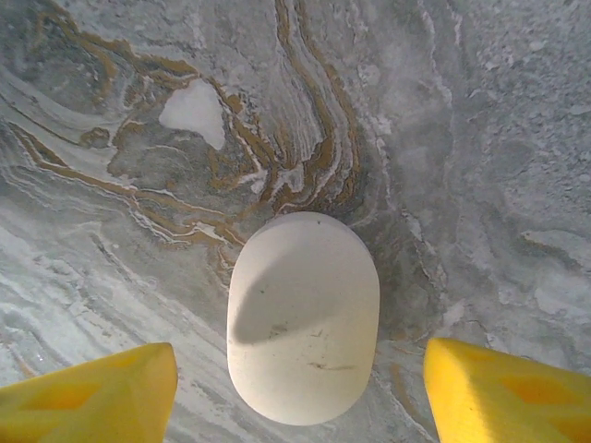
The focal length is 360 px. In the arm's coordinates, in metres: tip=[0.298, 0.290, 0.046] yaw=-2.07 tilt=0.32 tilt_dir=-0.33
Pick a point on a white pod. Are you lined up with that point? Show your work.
White pod: pixel (305, 300)
Spot straight below the gripper: (301, 350)
Gap right in the image ~ 0.002 m
Gap up in the image ~ 0.013 m
Image right, in the arm's axes = (cos(yaw), sin(yaw)) = (cos(-2.07), sin(-2.07)) = (-0.479, -0.878)
Image up, in the arm's axes = (-sin(yaw), cos(yaw)) = (0.878, -0.479)
Move = gap right * image right + gap up * image up = 0.002 * (-0.479, -0.878) + 0.013 * (0.878, -0.479) = (0.010, -0.008) m
Target = tip + move = (0.298, 0.290) + (0.010, -0.008) = (0.308, 0.282) m
Length of the move = sqrt(0.010**2 + (-0.008)**2) = 0.013 m
Lined up (within 0.02 m)? 0.013 < 0.02, so yes
